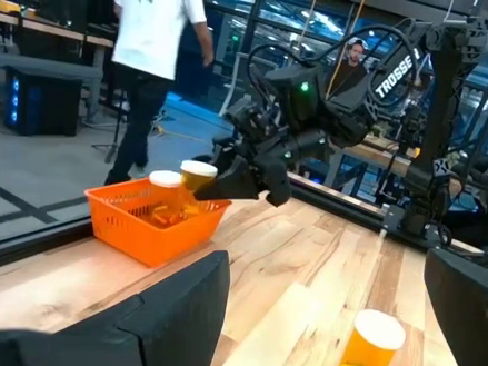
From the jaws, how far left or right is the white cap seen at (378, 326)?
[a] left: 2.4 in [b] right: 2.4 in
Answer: b
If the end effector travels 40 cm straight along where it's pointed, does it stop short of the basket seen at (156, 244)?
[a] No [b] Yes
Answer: a
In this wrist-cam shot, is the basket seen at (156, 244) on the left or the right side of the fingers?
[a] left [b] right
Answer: a
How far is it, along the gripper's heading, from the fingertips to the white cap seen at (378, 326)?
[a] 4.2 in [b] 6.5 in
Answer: b
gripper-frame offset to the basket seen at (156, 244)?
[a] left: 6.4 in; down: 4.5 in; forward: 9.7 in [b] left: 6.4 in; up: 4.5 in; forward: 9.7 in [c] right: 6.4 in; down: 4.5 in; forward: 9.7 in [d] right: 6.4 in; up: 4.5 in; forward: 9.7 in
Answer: a
